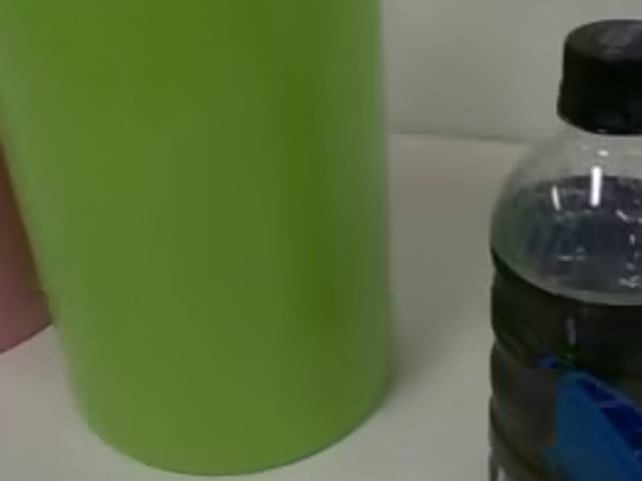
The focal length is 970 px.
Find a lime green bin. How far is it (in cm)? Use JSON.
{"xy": [186, 103], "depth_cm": 29.9}
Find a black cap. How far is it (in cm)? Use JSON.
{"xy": [606, 76], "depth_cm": 25.4}
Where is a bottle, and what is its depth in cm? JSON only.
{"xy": [613, 245], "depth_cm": 26.4}
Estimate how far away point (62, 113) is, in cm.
31.0
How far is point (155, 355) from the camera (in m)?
0.35
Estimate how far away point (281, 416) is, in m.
0.37
